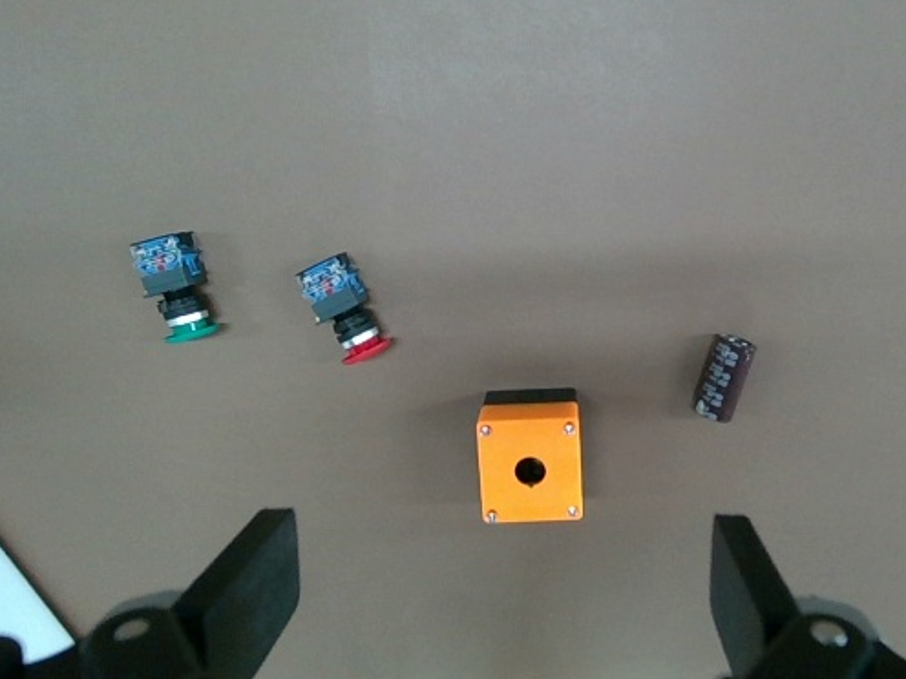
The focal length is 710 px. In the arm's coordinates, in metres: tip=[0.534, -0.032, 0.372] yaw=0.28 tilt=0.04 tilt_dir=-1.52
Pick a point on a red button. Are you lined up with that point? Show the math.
Red button: at (349, 313)
Spot straight below the gripper: (543, 275)
Gap right in the image: about -0.142 m
Gap up in the image: about -0.023 m
Image right, in the arm's axes = (cos(yaw), sin(yaw)) = (cos(0.28), sin(0.28)) = (0.961, 0.276)
Image up, in the arm's axes = (-sin(yaw), cos(yaw)) = (-0.276, 0.961)
Move = gap right * image right + gap up * image up = -0.142 * (0.961, 0.276) + (-0.023) * (-0.276, 0.961) = (-0.130, -0.061) m
Goal = tip + move = (0.534, -0.032) + (-0.130, -0.061) = (0.404, -0.093) m
Length of the move = sqrt((-0.130)^2 + (-0.061)^2) = 0.144 m
Lined up (within 0.02 m)? 0.144 >= 0.02, so no
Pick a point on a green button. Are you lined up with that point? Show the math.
Green button: at (174, 291)
Spot straight below the gripper: (543, 275)
Gap right in the image: about -0.268 m
Gap up in the image: about -0.004 m
Image right, in the arm's axes = (cos(yaw), sin(yaw)) = (cos(0.28), sin(0.28)) = (0.961, 0.276)
Image up, in the arm's axes = (-sin(yaw), cos(yaw)) = (-0.276, 0.961)
Move = gap right * image right + gap up * image up = -0.268 * (0.961, 0.276) + (-0.004) * (-0.276, 0.961) = (-0.256, -0.078) m
Goal = tip + move = (0.534, -0.032) + (-0.256, -0.078) = (0.278, -0.110) m
Length of the move = sqrt((-0.256)^2 + (-0.078)^2) = 0.268 m
Lined up (within 0.02 m)? 0.268 >= 0.02, so no
